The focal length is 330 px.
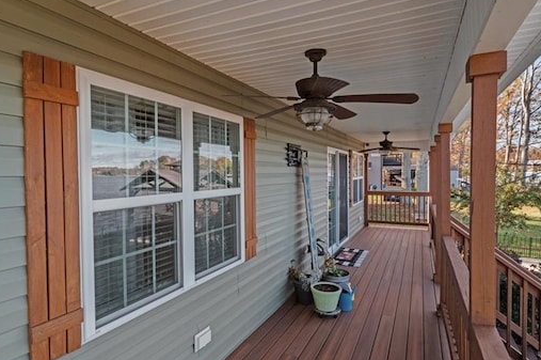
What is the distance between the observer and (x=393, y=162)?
25930mm

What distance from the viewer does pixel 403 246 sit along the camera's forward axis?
7560 mm

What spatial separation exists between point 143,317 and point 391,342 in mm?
2492

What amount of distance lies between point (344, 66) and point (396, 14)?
0.90 meters

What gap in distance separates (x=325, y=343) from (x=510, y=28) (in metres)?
2.94

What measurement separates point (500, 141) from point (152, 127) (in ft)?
34.6

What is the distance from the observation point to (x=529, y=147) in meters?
8.57

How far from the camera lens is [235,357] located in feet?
9.74

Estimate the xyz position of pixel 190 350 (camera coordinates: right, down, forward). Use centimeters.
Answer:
(-63, 134, 249)

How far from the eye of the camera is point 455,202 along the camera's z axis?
7.65m

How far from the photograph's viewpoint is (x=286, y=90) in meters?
3.61

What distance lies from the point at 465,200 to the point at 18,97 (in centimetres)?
762

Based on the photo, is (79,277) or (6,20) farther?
(79,277)

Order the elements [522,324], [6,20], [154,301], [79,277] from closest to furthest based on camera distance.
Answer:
[6,20] → [79,277] → [154,301] → [522,324]

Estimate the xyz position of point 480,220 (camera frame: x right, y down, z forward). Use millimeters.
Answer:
(1083, 212, 1756)

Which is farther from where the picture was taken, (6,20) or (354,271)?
(354,271)

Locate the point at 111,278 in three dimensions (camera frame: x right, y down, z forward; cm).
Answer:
(-95, 58, 187)

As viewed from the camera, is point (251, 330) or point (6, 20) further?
point (251, 330)

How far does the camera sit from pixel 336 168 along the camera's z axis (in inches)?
283

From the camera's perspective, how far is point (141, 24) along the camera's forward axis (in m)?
1.95

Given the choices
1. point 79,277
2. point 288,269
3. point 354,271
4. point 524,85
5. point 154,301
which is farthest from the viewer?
point 524,85

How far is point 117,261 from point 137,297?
1.04 feet

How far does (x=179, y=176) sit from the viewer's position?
243 centimetres
